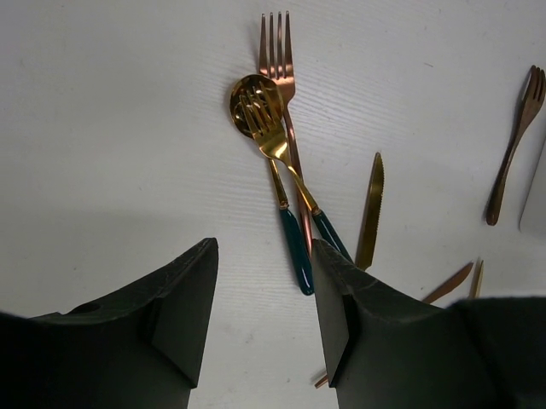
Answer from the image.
<question>Is the copper fork seen at (281, 72) to the right of the gold knife seen at (372, 209) or to the left of it, in the image? Return JSON.</question>
<answer>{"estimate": "left"}</answer>
<question>Does the gripper overshoot the gold knife seen at (372, 209) with its fingertips when it advances 210 mm in its pointing direction? Return JSON.</question>
<answer>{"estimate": true}</answer>
<question>can you tell me if the copper fork seen at (281, 72) is down or up from the gold knife seen at (372, 209) in the picture? Return JSON.</question>
<answer>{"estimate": "up"}</answer>
